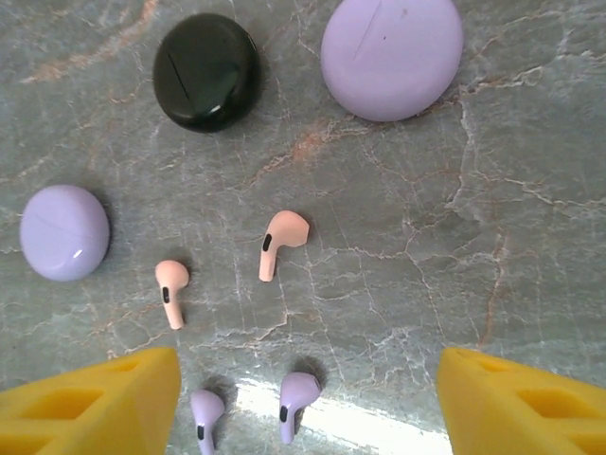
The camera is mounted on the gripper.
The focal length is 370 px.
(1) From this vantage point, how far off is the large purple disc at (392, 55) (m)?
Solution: Roughly 0.124 m from the viewpoint.
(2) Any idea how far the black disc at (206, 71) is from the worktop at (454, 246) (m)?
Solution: My estimate is 0.119 m.
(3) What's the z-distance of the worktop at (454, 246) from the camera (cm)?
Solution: Roughly 13.7 cm from the viewpoint.
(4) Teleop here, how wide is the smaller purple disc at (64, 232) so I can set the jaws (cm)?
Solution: Somewhere near 4.8 cm.
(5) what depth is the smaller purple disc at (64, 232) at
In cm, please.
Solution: 17.8 cm, roughly.
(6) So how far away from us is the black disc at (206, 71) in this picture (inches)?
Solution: Maybe 5.9 in.
